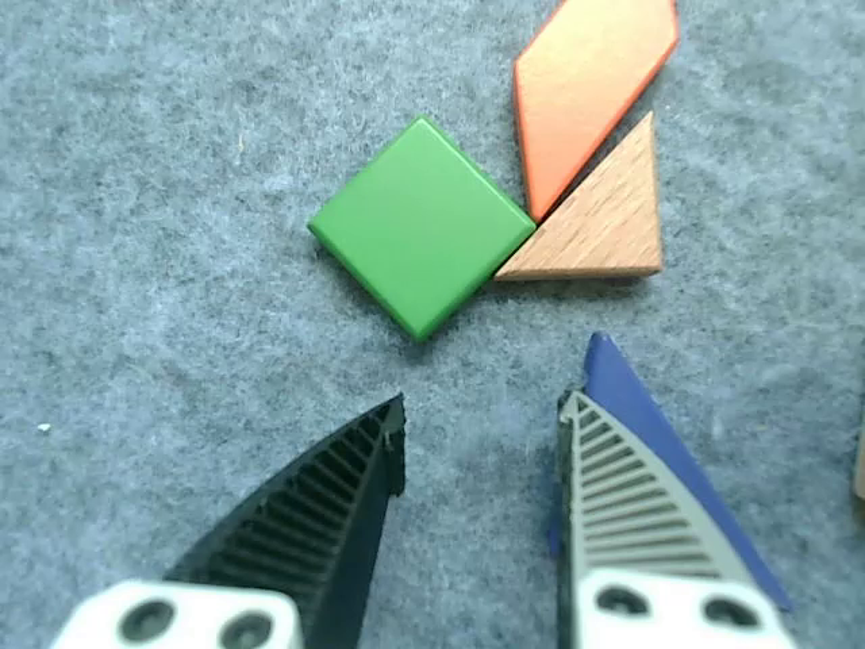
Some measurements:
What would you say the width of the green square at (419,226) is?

Maybe 35 mm.

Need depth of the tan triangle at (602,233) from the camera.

Close to 127 mm.

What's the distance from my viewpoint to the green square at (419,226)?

128 mm.

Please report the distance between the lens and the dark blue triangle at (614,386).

Maybe 124 mm.

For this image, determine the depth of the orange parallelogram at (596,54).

Maybe 130 mm.

